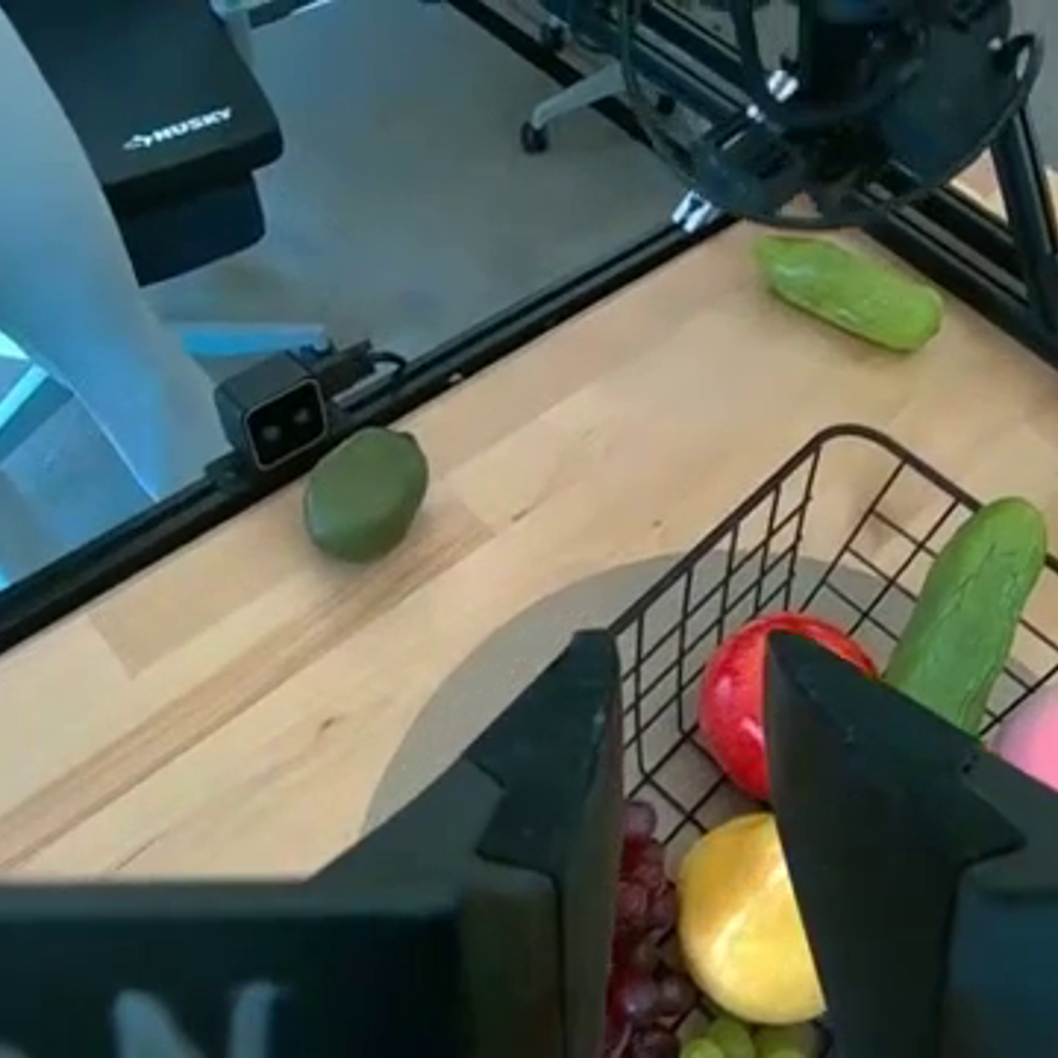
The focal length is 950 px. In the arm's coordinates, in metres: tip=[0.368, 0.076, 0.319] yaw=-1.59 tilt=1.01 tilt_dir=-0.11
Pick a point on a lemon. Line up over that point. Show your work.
Lemon: at (739, 912)
Where the gripper would land: below the picture
Gap right in the picture ≈ 0.079 m
Gap up in the picture ≈ 0.046 m
Picture right, in the arm's axes = (cos(yaw), sin(yaw)) = (cos(-1.59), sin(-1.59)) = (-0.019, -1.000)
Picture up, in the arm's axes = (-sin(yaw), cos(yaw)) = (1.000, -0.019)
Move = gap right × picture right + gap up × picture up = 0.079 × (-0.019, -1.000) + 0.046 × (1.000, -0.019) = (0.044, -0.080) m
Target = tip + move = (0.368, 0.076) + (0.044, -0.080) = (0.412, -0.004) m
Distance to move = √(0.044² + (-0.080)²) = 0.091 m
Already lined up (within 0.02 m)? 0.091 ≥ 0.02, so no
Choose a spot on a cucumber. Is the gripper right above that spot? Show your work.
Cucumber: at (959, 601)
Where the gripper would land: below the picture
Gap right in the picture ≈ 0.156 m
Gap up in the picture ≈ 0.146 m
Picture right, in the arm's axes = (cos(yaw), sin(yaw)) = (cos(-1.59), sin(-1.59)) = (-0.019, -1.000)
Picture up, in the arm's axes = (-sin(yaw), cos(yaw)) = (1.000, -0.019)
Move = gap right × picture right + gap up × picture up = 0.156 × (-0.019, -1.000) + 0.146 × (1.000, -0.019) = (0.143, -0.159) m
Target = tip + move = (0.368, 0.076) + (0.143, -0.159) = (0.511, -0.083) m
Distance to move = √(0.143² + (-0.159)²) = 0.214 m
Lined up (within 0.02 m)? 0.214 ≥ 0.02, so no
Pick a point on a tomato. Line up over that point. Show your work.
Tomato: at (739, 697)
Where the gripper would land: below the picture
Gap right in the picture ≈ 0.084 m
Gap up in the picture ≈ 0.133 m
Picture right, in the arm's axes = (cos(yaw), sin(yaw)) = (cos(-1.59), sin(-1.59)) = (-0.019, -1.000)
Picture up, in the arm's axes = (-sin(yaw), cos(yaw)) = (1.000, -0.019)
Move = gap right × picture right + gap up × picture up = 0.084 × (-0.019, -1.000) + 0.133 × (1.000, -0.019) = (0.131, -0.087) m
Target = tip + move = (0.368, 0.076) + (0.131, -0.087) = (0.499, -0.011) m
Distance to move = √(0.131² + (-0.087)²) = 0.157 m
Already lined up (within 0.02 m)? 0.157 ≥ 0.02, so no
